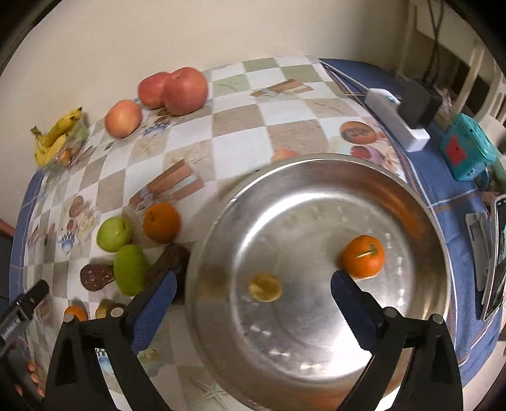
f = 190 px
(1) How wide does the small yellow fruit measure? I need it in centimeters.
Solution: 2.6 centimetres
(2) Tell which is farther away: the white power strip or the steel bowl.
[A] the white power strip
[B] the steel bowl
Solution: [A]
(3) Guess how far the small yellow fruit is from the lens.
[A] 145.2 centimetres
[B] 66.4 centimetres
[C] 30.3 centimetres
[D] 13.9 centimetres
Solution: [D]
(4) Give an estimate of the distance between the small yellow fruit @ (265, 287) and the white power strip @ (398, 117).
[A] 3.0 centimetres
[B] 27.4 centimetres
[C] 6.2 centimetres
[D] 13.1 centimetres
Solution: [B]
